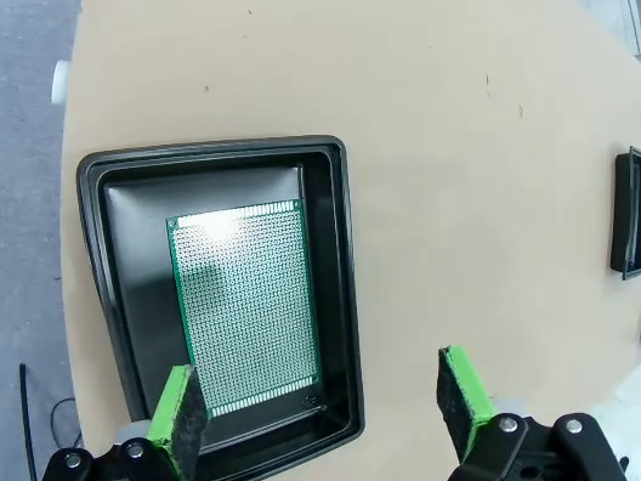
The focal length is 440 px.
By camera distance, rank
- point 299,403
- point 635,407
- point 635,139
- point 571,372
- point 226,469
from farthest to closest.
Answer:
point 635,407 > point 635,139 > point 571,372 > point 299,403 > point 226,469

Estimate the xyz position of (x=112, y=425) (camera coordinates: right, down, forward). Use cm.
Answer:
(-11.6, 10.3, 21.2)

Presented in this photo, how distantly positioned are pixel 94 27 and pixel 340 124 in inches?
6.25

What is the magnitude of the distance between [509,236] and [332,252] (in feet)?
0.696

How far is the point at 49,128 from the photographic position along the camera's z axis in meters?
0.893

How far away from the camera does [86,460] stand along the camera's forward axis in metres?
0.086

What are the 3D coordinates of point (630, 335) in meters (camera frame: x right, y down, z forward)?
(0.557, 0.175, 0.640)

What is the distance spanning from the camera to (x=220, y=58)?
0.225 metres

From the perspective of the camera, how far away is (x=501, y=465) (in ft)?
0.273

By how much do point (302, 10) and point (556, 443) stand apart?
0.260 m

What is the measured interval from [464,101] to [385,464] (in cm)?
30.4

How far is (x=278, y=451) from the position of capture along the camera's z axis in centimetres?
24.7

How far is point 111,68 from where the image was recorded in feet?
0.645

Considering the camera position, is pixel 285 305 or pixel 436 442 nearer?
pixel 285 305

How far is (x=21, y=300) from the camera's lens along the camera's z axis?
89.5 centimetres

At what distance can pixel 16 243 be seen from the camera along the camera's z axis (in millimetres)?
880

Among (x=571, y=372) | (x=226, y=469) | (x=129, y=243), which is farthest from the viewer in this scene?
(x=571, y=372)

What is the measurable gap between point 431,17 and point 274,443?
326 millimetres

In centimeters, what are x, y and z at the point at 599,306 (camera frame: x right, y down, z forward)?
(39.2, 9.5, 52.8)

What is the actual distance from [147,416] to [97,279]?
84 mm

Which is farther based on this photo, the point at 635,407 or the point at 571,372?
the point at 635,407

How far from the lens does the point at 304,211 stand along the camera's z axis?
0.261 meters

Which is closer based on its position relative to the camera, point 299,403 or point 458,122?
point 299,403
